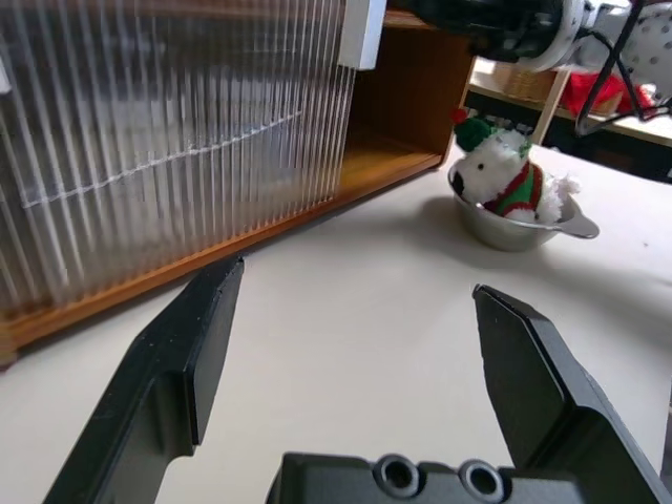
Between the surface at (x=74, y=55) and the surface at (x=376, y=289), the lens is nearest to the surface at (x=74, y=55).
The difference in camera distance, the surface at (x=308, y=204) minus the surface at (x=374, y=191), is -7.8 cm.
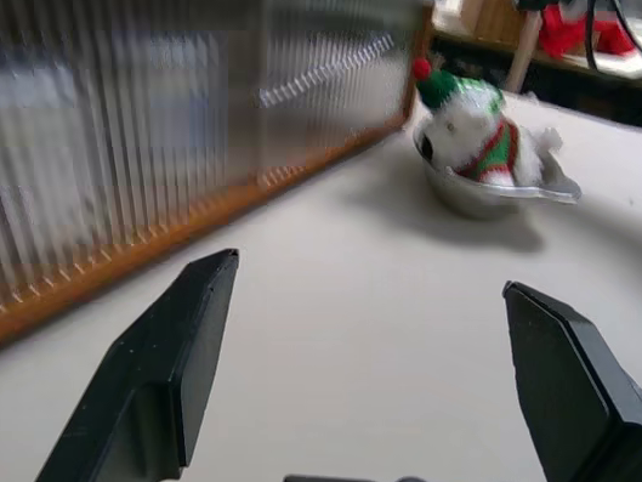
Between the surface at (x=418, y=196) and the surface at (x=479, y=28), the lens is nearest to the surface at (x=418, y=196).
